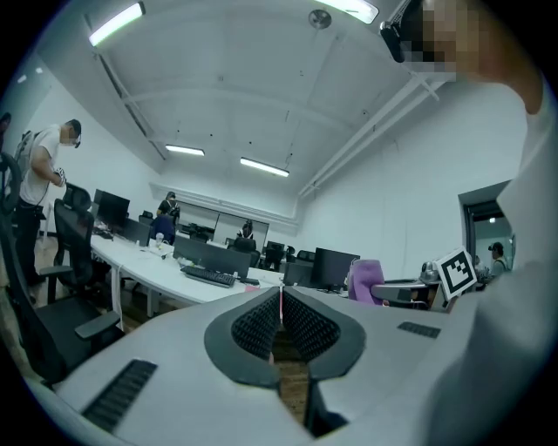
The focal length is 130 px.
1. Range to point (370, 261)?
0.23 m.
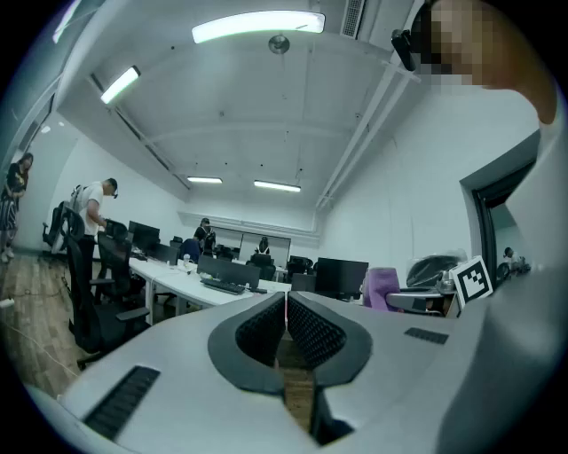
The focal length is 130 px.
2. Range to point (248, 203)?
4.69 m.
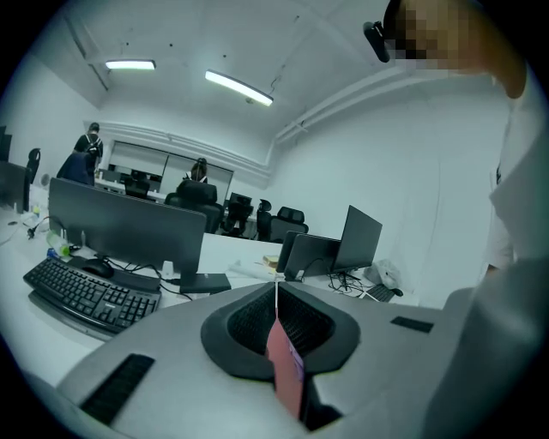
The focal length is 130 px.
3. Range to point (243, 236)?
3.24 m.
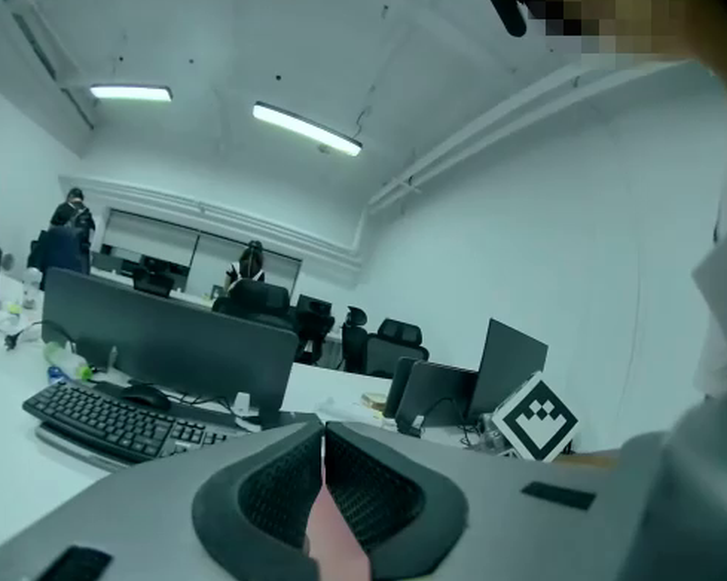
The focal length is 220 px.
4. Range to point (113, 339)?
0.36 m.
